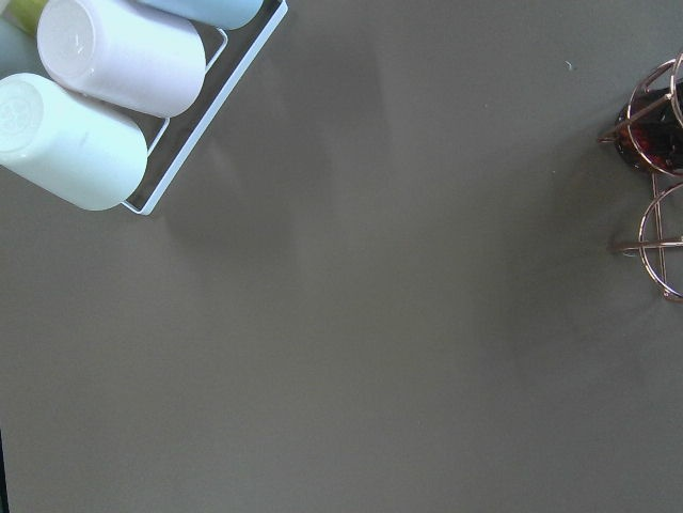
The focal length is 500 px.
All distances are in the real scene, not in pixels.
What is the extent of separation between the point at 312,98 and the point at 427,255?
171 millimetres

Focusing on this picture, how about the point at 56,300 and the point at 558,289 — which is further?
the point at 56,300

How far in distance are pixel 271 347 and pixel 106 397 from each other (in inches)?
6.23

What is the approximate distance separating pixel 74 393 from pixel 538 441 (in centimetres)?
40.6

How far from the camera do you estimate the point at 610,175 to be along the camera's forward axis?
40.9cm

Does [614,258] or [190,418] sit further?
[190,418]

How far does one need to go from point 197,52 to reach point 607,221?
34.4cm

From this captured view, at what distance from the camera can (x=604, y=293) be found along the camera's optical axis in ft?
1.330

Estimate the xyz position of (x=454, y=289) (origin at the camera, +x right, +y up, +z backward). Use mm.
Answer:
(94, -25, -418)

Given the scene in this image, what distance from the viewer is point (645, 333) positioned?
401mm

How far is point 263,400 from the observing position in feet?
1.412

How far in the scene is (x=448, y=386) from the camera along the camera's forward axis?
1.360ft

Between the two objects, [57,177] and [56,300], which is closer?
[57,177]

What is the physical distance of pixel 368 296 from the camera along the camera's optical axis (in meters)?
0.425

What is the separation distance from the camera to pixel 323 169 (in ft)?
1.422

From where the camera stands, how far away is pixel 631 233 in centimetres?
40.5

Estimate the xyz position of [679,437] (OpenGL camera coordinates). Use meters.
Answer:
(0.270, -0.142, -0.394)

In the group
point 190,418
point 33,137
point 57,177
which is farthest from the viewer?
point 190,418

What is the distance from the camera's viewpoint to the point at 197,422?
1.429 ft

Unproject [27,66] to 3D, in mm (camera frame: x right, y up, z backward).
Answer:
(-226, 138, -354)

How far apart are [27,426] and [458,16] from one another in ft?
1.744

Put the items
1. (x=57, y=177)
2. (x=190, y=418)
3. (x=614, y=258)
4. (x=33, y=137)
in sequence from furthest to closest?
1. (x=190, y=418)
2. (x=614, y=258)
3. (x=57, y=177)
4. (x=33, y=137)

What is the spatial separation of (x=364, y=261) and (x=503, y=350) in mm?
137
